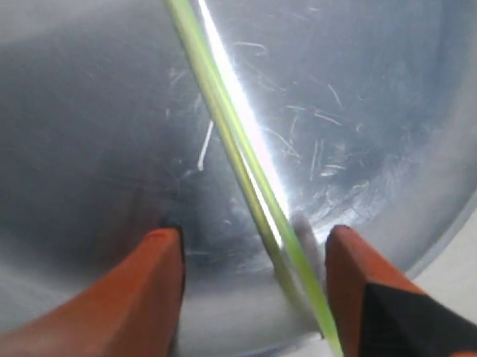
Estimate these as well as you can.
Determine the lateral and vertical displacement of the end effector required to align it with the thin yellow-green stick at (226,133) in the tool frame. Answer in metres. 0.011 metres left / 0.029 metres up
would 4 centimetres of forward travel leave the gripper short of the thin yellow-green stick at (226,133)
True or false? false
